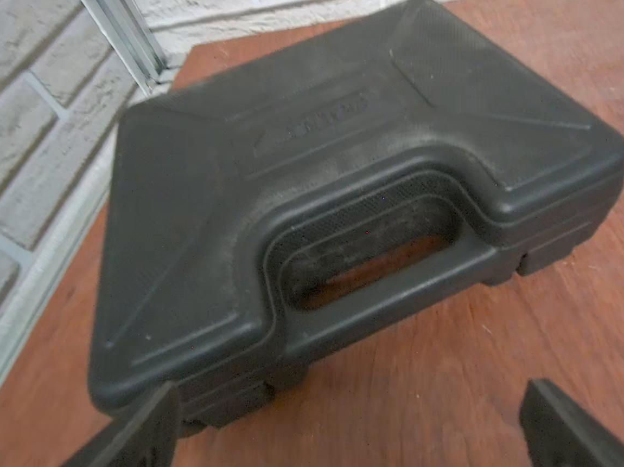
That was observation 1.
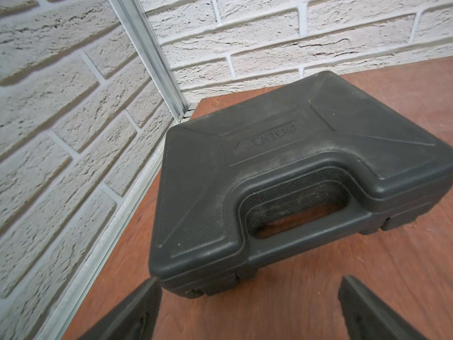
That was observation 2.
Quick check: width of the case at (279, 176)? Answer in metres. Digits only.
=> 0.242
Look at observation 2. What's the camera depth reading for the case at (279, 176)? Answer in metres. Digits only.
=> 0.160
